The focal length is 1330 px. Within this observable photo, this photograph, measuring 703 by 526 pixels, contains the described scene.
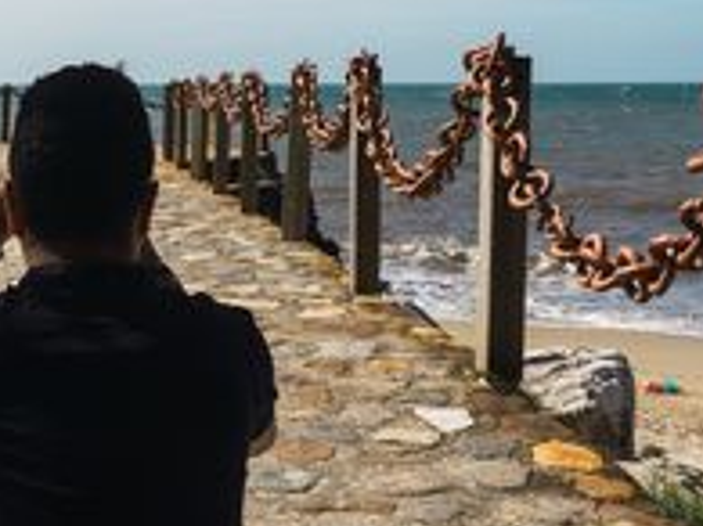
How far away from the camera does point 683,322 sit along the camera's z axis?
18926 mm

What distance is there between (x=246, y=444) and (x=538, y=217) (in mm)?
3454

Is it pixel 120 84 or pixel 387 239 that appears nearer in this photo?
pixel 120 84

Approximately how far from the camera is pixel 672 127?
73860 millimetres

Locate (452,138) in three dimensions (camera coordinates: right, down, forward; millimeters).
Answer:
(461, -604, 6626)

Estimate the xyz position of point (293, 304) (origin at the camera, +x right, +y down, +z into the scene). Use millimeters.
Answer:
(-389, 266, 8709)

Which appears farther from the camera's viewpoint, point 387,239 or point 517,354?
point 387,239

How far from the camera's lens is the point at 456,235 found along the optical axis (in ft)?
89.8

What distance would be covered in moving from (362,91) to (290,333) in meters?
1.59

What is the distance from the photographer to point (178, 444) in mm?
1720

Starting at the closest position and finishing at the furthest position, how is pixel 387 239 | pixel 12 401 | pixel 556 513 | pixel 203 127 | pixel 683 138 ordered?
1. pixel 12 401
2. pixel 556 513
3. pixel 203 127
4. pixel 387 239
5. pixel 683 138

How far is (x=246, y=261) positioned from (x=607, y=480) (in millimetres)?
5783

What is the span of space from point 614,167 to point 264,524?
42909mm

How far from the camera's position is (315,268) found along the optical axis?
33.6 feet

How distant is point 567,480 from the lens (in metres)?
5.11

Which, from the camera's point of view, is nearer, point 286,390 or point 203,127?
point 286,390

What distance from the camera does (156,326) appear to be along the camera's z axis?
1.76m

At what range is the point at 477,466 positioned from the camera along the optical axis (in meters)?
5.26

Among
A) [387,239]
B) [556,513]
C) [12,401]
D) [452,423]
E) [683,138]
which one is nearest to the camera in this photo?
[12,401]

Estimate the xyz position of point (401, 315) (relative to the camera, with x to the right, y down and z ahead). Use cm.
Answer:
(27, 31, 830)

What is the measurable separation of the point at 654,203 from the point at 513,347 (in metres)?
28.3

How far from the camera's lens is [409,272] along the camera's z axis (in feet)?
73.4

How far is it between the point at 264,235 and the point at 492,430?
667cm
